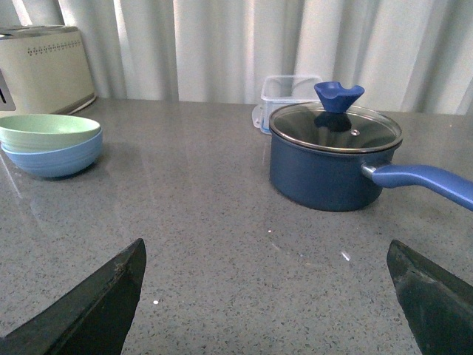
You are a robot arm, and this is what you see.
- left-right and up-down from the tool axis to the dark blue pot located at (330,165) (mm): right by 99, down by 84
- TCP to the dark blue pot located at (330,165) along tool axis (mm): 226
